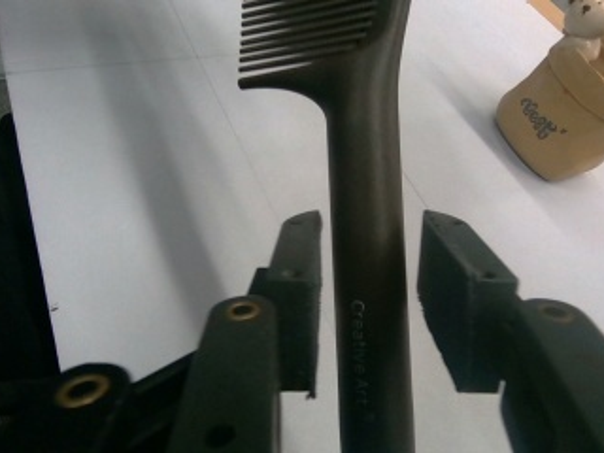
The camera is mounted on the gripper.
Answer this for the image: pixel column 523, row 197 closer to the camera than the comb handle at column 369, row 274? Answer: No
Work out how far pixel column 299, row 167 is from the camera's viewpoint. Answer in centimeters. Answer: Close to 24.7 centimeters.
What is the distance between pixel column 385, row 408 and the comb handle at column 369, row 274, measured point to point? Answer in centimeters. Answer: They're about 2.6 centimeters apart.
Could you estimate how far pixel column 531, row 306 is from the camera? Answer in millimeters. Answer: 66 millimeters, roughly.
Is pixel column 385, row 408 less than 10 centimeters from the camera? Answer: Yes
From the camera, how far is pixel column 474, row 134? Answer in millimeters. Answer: It's about 297 millimeters away.
